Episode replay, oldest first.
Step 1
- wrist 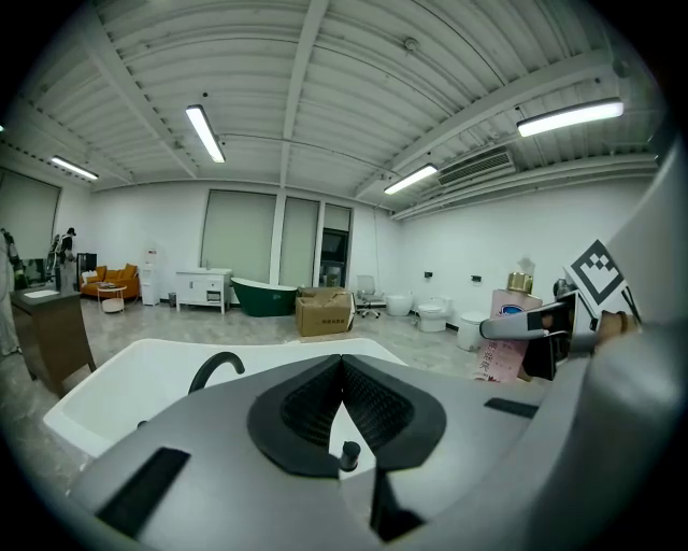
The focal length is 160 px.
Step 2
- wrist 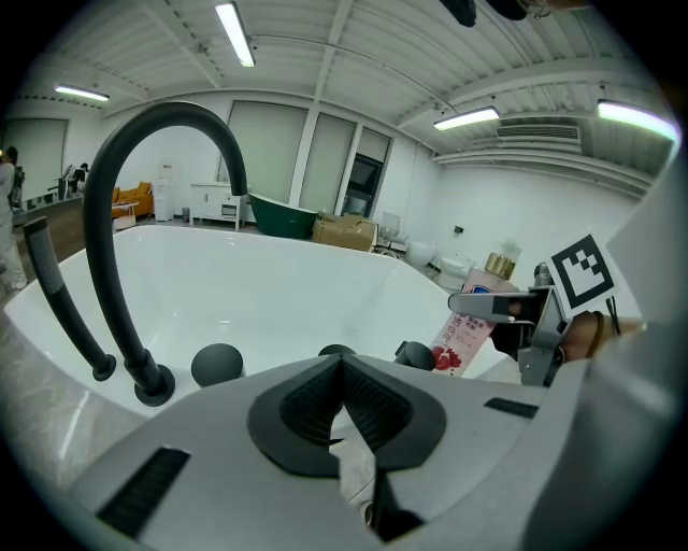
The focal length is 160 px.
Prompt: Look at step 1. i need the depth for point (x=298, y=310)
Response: Approximately 2.46 m.

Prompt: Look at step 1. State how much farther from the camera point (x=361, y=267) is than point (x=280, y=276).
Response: Close to 0.58 m.

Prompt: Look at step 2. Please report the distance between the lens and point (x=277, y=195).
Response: Close to 2.97 m.

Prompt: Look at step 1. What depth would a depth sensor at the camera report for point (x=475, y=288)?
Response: About 2.45 m from the camera.

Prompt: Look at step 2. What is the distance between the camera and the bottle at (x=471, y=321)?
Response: Looks like 0.17 m.

